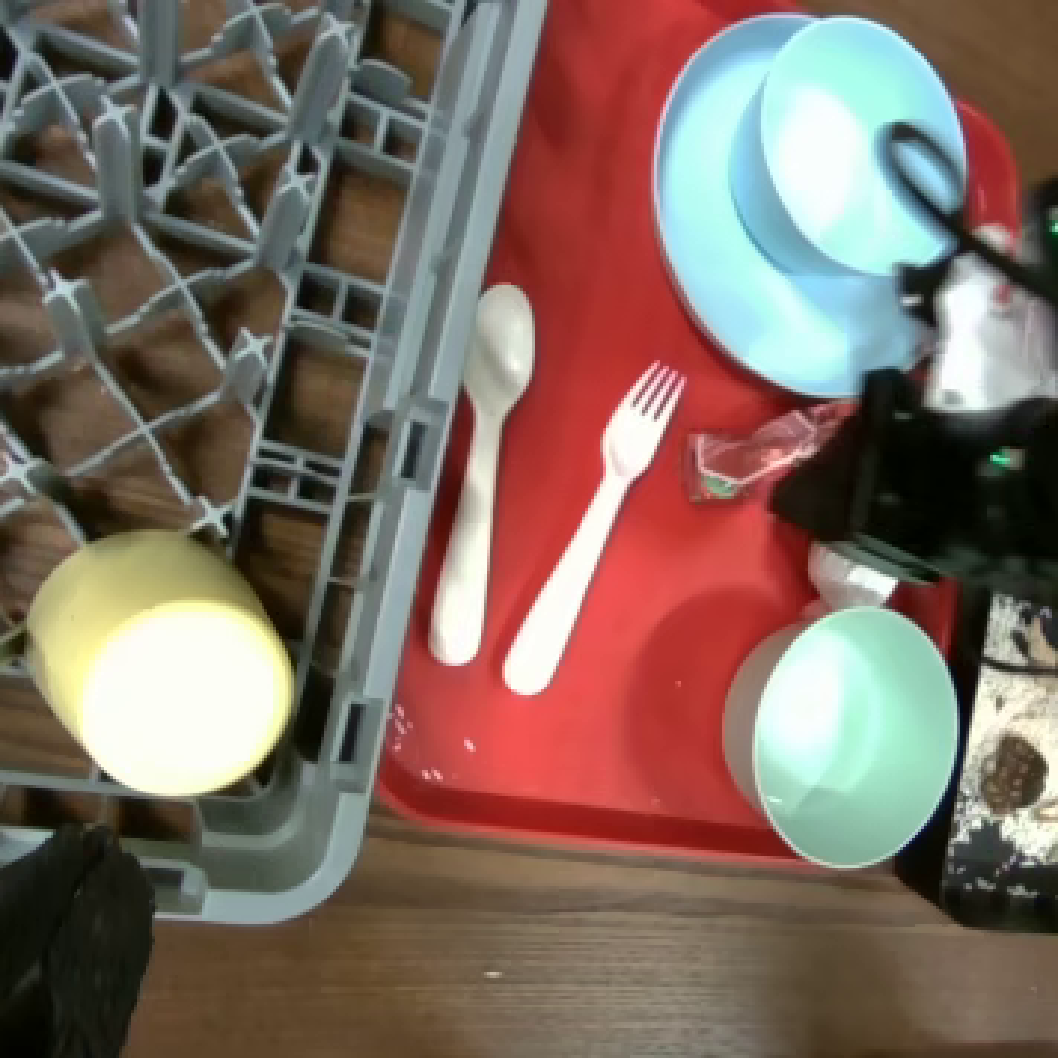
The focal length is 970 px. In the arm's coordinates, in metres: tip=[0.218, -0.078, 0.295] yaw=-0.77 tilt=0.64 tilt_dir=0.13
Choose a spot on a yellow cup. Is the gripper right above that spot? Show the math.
Yellow cup: at (153, 643)
Going straight down, the gripper lands at: (306, 672)
Gap right in the image ≈ -0.041 m
Gap up in the image ≈ 0.011 m
Image right, in the arm's axes = (cos(yaw), sin(yaw)) = (cos(-0.77), sin(-0.77)) = (0.718, -0.696)
Image up, in the arm's axes = (-sin(yaw), cos(yaw)) = (0.696, 0.718)
Move = gap right · image right + gap up · image up = -0.041 · (0.718, -0.696) + 0.011 · (0.696, 0.718) = (-0.022, 0.036) m
New position = tip + move = (0.218, -0.078) + (-0.022, 0.036) = (0.196, -0.042) m
Length of the move = √((-0.022)² + 0.036²) = 0.042 m
Lined up (within 0.02 m)? 0.042 ≥ 0.02, so no
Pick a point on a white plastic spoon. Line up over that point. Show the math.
White plastic spoon: at (497, 372)
Going straight down, the gripper lands at: (306, 672)
Gap right in the image ≈ 0.088 m
Gap up in the image ≈ 0.113 m
Image right, in the arm's axes = (cos(yaw), sin(yaw)) = (cos(-0.77), sin(-0.77)) = (0.718, -0.696)
Image up, in the arm's axes = (-sin(yaw), cos(yaw)) = (0.696, 0.718)
Move = gap right · image right + gap up · image up = 0.088 · (0.718, -0.696) + 0.113 · (0.696, 0.718) = (0.142, 0.020) m
New position = tip + move = (0.218, -0.078) + (0.142, 0.020) = (0.360, -0.058) m
Length of the move = √(0.142² + 0.020²) = 0.143 m
Already lined up (within 0.02 m)? 0.143 ≥ 0.02, so no
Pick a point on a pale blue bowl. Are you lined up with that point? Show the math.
Pale blue bowl: at (827, 242)
Going straight down, the gripper lands at: (306, 672)
Gap right in the image ≈ 0.229 m
Gap up in the image ≈ 0.179 m
Image right, in the arm's axes = (cos(yaw), sin(yaw)) = (cos(-0.77), sin(-0.77)) = (0.718, -0.696)
Image up, in the arm's axes = (-sin(yaw), cos(yaw)) = (0.696, 0.718)
Move = gap right · image right + gap up · image up = 0.229 · (0.718, -0.696) + 0.179 · (0.696, 0.718) = (0.289, -0.031) m
New position = tip + move = (0.218, -0.078) + (0.289, -0.031) = (0.507, -0.109) m
Length of the move = √(0.289² + (-0.031)²) = 0.291 m
Lined up (within 0.02 m)? 0.291 ≥ 0.02, so no
